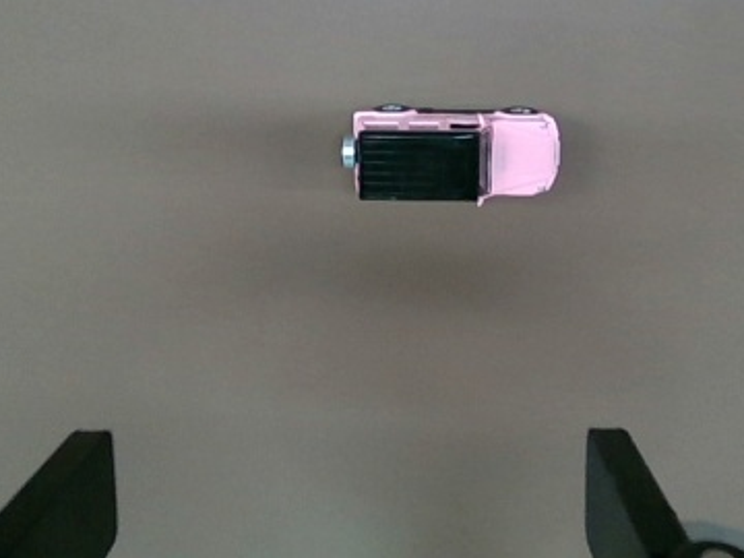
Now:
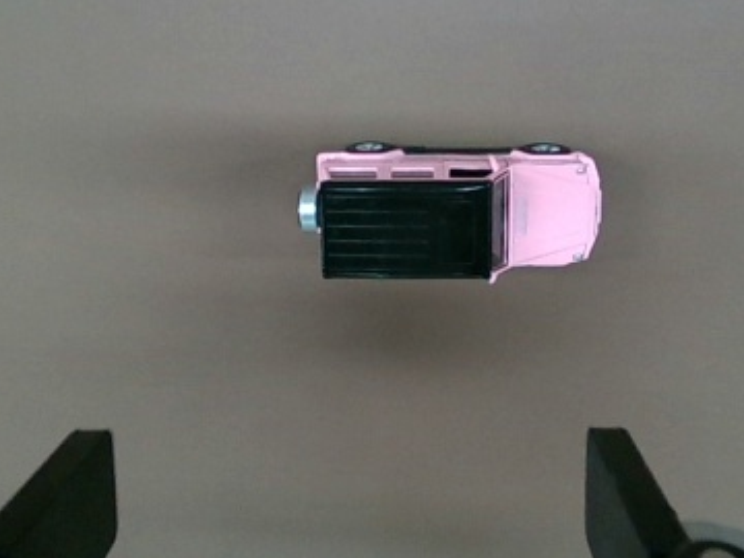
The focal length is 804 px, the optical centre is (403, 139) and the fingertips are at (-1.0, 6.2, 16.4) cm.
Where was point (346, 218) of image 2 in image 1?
[377, 156]
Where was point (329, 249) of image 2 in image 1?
[364, 178]
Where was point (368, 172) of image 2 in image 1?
[392, 125]
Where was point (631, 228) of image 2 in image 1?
[585, 170]
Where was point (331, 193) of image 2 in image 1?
[366, 139]
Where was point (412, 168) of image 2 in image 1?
[423, 122]
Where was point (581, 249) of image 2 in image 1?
[544, 183]
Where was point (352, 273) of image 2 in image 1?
[380, 196]
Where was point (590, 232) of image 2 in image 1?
[551, 171]
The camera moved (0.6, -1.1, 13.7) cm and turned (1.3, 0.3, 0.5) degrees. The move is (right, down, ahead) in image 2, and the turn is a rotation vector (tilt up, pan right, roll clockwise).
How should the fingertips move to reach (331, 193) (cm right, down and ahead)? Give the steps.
Same point in image 1: (366, 139)
Lens distortion: small
With the camera's turn undone = (366, 139) rotated by (-1.3, -0.3, -0.5) degrees = (362, 158)
Parallax in y = 158 - 193 = -35 px
Pixels from centre = 158 - 139 = 19 px
Depth = (focal length × move down - pixels from centre × move ahead) / parallax = (804 × (-1.1) - 19 × 13.7) / (-35) = (-884.4 - 260.3) / (-35) = -1144.7 / (-35) = 32.7 cm
Right of the camera = (x - centre x) × depth / focal length = (331 - 403) × 32.7 / 804 = -2.9 cm
Down from the camera = (y - centre y) × depth / focal length = (193 - 139) × 32.7 / 804 = 2.2 cm
From the fingertips = (right, down, depth) - fingertips = (-2.9, 2.2, 32.7) - (-1.0, 6.2, 16.4) = (-1.9, -4.0, 16.3) cm
Between the fingers? no
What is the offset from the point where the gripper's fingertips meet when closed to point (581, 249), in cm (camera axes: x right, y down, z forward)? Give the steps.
Same point in image 1: (544, 183)
Lens distortion: small
With the camera's turn undone = (544, 183) rotated by (-1.3, -0.3, -0.5) degrees = (540, 200)
Parallax in y = 200 - 249 = -49 px
Pixels from centre = 200 - 139 = 61 px
Depth = (focal length × move down - pixels from centre × move ahead) / parallax = (804 × (-1.1) - 61 × 13.7) / (-49) = (-884.4 - 835.7) / (-49) = -1720.1 / (-49) = 35.1 cm
Right of the camera = (x - centre x) × depth / focal length = (581 - 403) × 35.1 / 804 = 7.8 cm
Down from the camera = (y - centre y) × depth / focal length = (249 - 139) × 35.1 / 804 = 4.8 cm
From the fingertips = (right, down, depth) - fingertips = (7.8, 4.8, 35.1) - (-1.0, 6.2, 16.4) = (8.8, -1.4, 18.7) cm
Between the fingers? no
